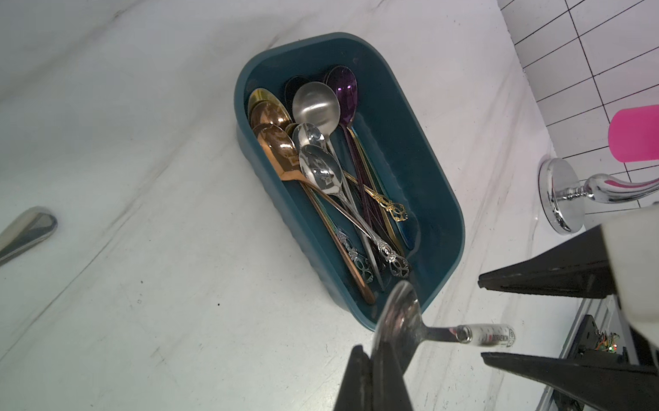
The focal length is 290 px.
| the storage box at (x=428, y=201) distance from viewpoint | 31 centimeters |
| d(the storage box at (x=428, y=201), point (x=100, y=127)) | 29 centimeters |
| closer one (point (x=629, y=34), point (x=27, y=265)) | Point (x=27, y=265) |
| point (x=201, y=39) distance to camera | 27 centimeters |
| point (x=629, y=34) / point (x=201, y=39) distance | 69 centimeters |
